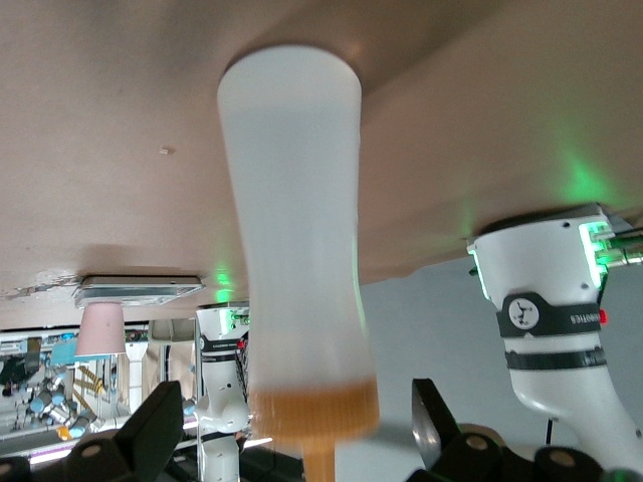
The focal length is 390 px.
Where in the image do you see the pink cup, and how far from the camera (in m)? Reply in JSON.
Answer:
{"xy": [98, 329], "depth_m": 0.620}

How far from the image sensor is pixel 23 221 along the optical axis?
0.349 meters

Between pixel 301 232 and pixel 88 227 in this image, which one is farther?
pixel 88 227

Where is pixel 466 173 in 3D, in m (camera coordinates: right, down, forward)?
(0.121, -0.059, 0.330)

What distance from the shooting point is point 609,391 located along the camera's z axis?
461 millimetres

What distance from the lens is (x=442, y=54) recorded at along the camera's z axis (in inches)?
6.99

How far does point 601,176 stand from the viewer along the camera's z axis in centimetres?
36.9

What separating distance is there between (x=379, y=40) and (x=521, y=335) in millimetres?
439

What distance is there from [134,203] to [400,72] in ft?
0.820

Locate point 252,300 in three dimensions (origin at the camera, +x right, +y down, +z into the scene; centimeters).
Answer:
(-2.9, 2.4, 16.0)

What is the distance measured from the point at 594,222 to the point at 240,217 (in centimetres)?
47.9

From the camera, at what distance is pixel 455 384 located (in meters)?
1.464

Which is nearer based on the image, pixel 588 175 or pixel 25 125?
pixel 25 125

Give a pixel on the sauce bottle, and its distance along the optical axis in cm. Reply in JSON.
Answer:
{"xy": [295, 241], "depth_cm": 15.3}

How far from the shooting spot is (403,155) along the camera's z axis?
281 millimetres

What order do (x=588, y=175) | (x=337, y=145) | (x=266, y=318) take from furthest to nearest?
(x=588, y=175)
(x=337, y=145)
(x=266, y=318)

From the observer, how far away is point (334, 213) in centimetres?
16.2

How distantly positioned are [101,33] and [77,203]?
211mm

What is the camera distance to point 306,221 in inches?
6.12
